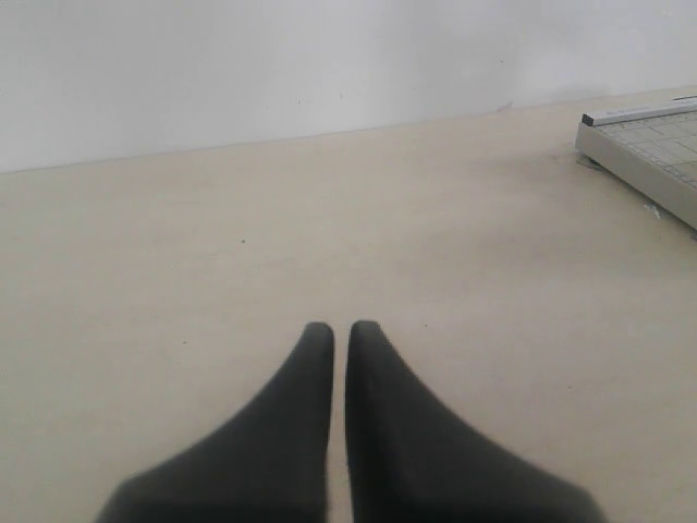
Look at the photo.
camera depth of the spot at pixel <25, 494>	284 millimetres.
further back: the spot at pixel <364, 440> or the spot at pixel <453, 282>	The spot at pixel <453, 282>.
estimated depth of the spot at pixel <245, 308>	400 millimetres.
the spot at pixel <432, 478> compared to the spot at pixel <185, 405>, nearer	The spot at pixel <432, 478>.
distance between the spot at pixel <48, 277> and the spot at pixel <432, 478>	461 millimetres.
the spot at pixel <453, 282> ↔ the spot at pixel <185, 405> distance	213 millimetres.
